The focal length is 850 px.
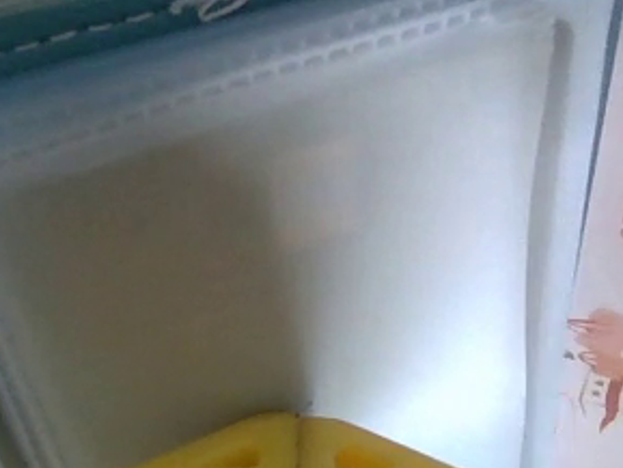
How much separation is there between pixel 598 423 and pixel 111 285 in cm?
6.4

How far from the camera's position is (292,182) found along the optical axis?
0.08 meters

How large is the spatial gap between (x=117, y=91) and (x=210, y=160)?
0.01 m

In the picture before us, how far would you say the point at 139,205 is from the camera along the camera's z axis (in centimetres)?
7.2

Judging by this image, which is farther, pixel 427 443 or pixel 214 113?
pixel 427 443

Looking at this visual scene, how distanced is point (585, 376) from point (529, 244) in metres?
0.02

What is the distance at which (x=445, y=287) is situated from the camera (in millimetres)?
91

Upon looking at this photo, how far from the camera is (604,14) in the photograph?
7.9 centimetres

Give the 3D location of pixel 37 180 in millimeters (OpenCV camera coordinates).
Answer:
(-22, -4, 67)

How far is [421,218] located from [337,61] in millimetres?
20

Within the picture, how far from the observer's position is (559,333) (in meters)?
0.10

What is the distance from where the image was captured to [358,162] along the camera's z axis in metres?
0.08

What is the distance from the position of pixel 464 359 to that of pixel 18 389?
0.160 feet

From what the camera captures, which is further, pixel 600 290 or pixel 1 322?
pixel 600 290

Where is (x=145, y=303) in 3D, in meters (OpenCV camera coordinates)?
(-0.015, 0.006, 0.077)

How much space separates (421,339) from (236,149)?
34 millimetres

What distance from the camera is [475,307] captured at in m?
0.10

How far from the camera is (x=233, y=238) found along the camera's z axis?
77mm

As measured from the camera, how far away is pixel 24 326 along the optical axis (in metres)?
0.07

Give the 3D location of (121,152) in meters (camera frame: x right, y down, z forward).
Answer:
(-0.015, -0.007, 0.068)

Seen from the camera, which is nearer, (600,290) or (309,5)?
(309,5)
